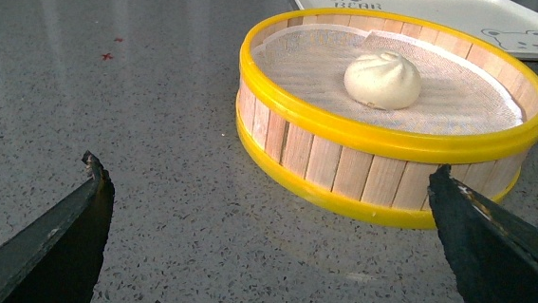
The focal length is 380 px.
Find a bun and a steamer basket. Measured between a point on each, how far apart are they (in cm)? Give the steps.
Bun: at (383, 79), depth ~ 28.5 cm
Steamer basket: at (340, 156), depth ~ 22.1 cm
Difference in the image plane ~ 7.1 cm
Depth difference = 28.5 - 22.1 = 6.4 cm
Distance = sqrt(difference in the image plane**2 + depth difference**2) = sqrt(7.1**2 + 6.4**2) = 9.6 cm
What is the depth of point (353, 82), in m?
0.301
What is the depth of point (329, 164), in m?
0.227
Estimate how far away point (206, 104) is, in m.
0.347
